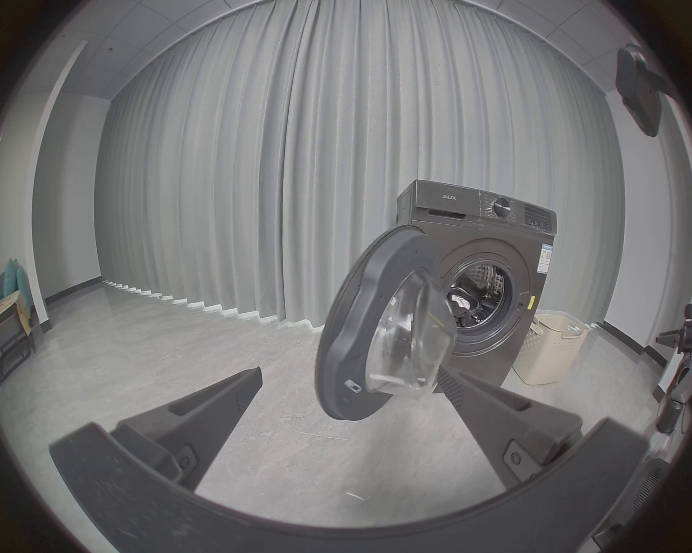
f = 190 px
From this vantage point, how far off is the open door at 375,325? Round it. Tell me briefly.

Roughly 11 inches from the viewpoint.

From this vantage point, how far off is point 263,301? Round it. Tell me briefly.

Roughly 49 inches from the viewpoint.

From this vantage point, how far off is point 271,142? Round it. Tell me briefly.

Roughly 37 inches from the viewpoint.

